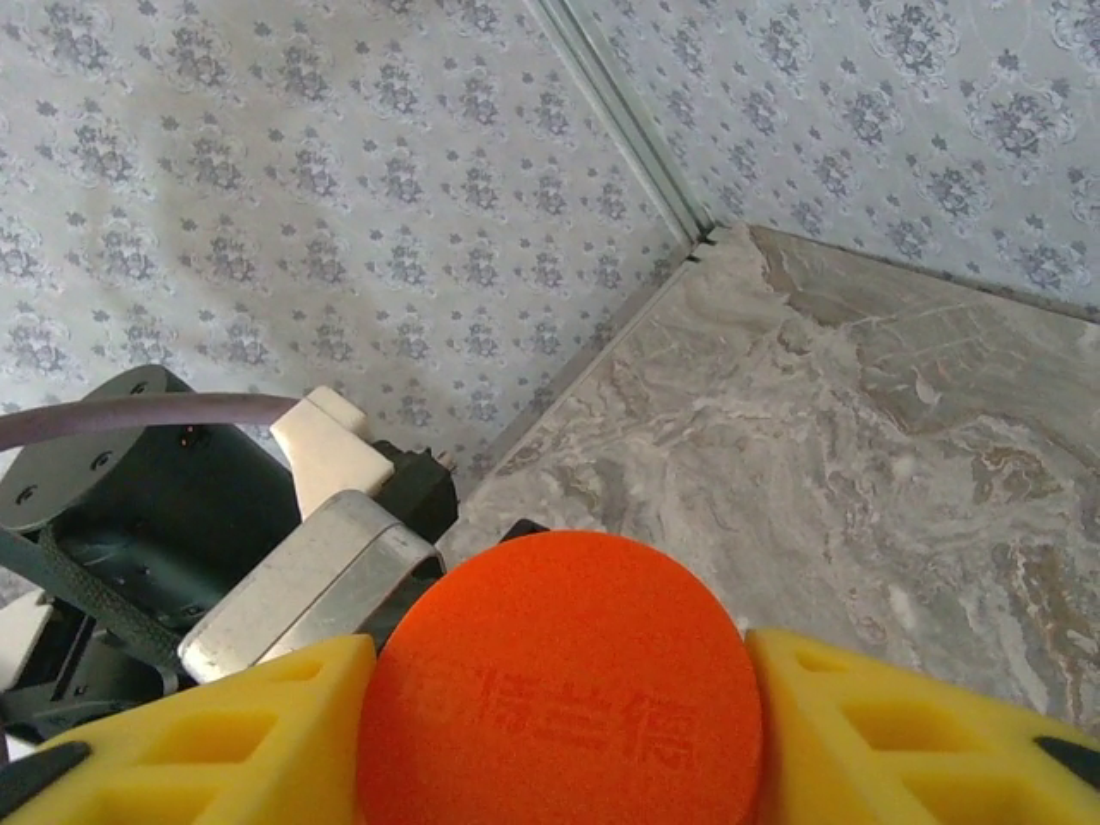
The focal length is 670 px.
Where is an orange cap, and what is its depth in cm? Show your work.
Location: (571, 679)
Edge pixels: (372, 678), (753, 678)
Size in pixels = 753 - 372 = 381 px
Real size ~ 4.6 cm
Depth = focal length * real size / size in pixels = 670 * 4.6 / 381 = 8.1 cm
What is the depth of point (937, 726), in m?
0.07
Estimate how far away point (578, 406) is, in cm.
78.1
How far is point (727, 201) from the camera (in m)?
0.79
